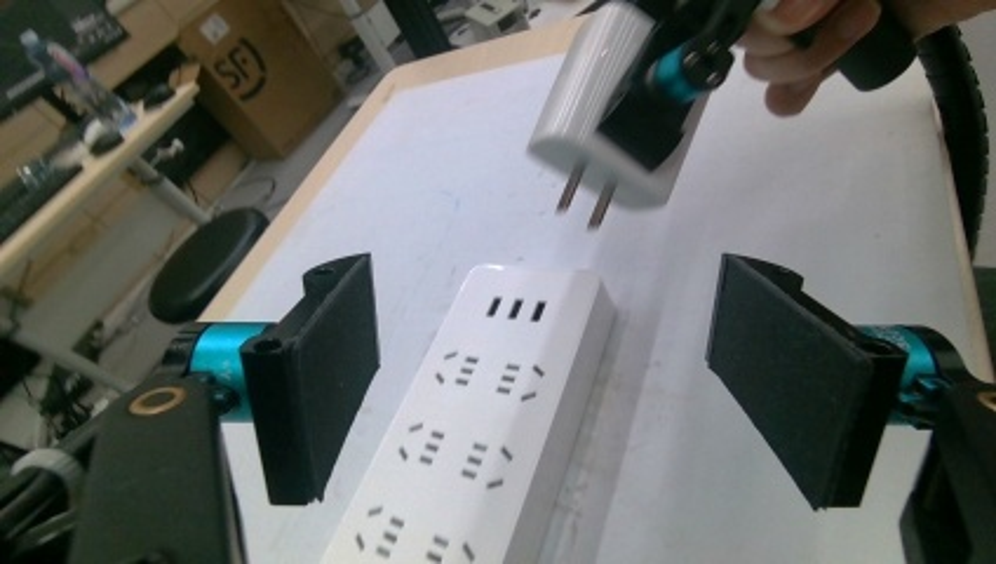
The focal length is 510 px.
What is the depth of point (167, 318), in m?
1.075
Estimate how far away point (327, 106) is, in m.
3.311
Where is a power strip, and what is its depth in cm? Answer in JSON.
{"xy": [454, 499], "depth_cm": 21.9}
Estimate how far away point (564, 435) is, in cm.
23.5
